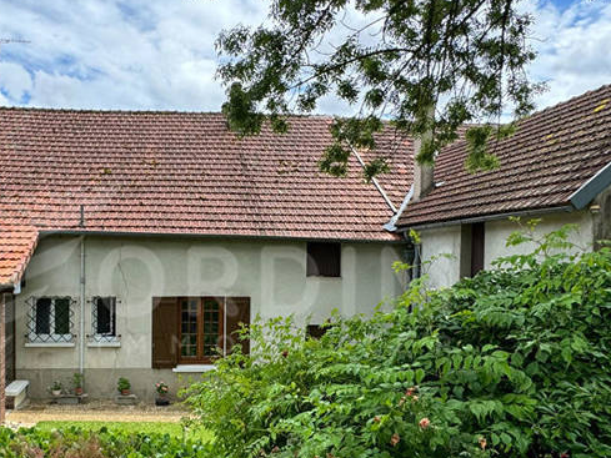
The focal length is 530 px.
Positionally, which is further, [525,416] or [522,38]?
[522,38]

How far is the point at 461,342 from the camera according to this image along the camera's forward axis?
4040 mm

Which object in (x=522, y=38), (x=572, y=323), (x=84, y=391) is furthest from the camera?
(x=84, y=391)

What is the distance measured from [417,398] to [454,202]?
970cm

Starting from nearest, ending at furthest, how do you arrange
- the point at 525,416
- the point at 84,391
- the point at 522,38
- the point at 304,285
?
1. the point at 525,416
2. the point at 522,38
3. the point at 84,391
4. the point at 304,285

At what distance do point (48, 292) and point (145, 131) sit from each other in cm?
591

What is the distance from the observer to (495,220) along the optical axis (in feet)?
36.7

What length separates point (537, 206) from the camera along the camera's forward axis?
9.85m

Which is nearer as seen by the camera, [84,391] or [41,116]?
[84,391]

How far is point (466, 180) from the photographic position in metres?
13.0

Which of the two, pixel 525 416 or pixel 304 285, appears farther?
pixel 304 285

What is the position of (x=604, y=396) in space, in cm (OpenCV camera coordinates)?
(167, 101, 352)

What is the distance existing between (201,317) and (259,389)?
8.38 meters

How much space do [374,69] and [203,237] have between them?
7146 millimetres

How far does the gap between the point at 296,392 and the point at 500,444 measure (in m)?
1.51

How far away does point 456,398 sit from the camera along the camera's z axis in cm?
346

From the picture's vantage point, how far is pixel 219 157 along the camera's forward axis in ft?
49.4

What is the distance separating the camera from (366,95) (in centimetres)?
684

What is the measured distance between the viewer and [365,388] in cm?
350

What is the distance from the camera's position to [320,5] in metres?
6.37

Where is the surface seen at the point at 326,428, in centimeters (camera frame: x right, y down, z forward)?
(10, 127, 339)

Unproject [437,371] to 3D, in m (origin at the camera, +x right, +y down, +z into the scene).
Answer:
(0.83, 0.97, 3.80)

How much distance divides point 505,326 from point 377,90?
3.70 meters
